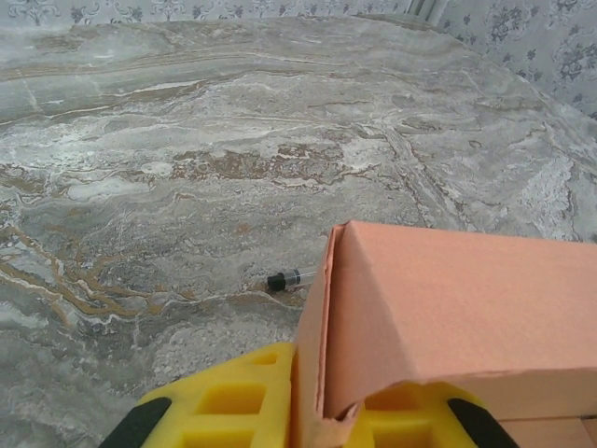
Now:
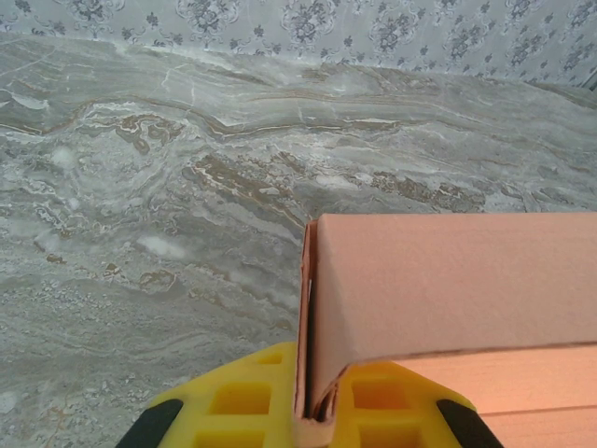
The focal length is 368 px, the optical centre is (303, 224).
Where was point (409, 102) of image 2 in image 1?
[214, 55]
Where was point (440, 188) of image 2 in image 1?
[279, 152]
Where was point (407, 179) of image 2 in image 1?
[228, 153]
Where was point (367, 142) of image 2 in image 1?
[158, 117]
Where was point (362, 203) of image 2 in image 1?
[159, 209]
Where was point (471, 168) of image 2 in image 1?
[314, 117]
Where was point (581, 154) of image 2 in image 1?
[430, 75]
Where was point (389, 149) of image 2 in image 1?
[194, 119]
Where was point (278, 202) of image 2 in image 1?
out of view
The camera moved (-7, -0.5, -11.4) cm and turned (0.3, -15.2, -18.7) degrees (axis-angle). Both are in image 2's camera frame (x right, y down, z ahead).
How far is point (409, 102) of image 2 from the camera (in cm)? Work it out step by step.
Match in image 1: (214, 55)
Lens distortion: small
Corrected for the turn = (214, 55) rotated by (-0.3, 15.2, 18.7) degrees = (369, 55)
Disparity in y = 55 − 102 = -47 px
Pixels from centre = 55 − 224 = -169 px
Depth = (focal length × move down − pixels from centre × move ahead) / disparity = (368 × (-0.5) − (-169) × (-11.4)) / (-47) = (-184 − 1926.6) / (-47) = -2110.6 / (-47) = 44.9 cm
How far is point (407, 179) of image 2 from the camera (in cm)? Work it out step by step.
Match in image 1: (228, 153)
Lens distortion: small
Corrected for the turn = (228, 153) rotated by (-0.3, 15.2, 18.7) degrees = (351, 151)
Disparity in x = 351 − 407 = -56 px
Pixels from centre = 351 − 303 = 48 px
Depth = (focal length × move right − pixels from centre × move ahead) / disparity = (368 × (-7) − 48 × (-11.4)) / (-56) = (-2576 − (-547.2)) / (-56) = -2028.8 / (-56) = 36.2 cm
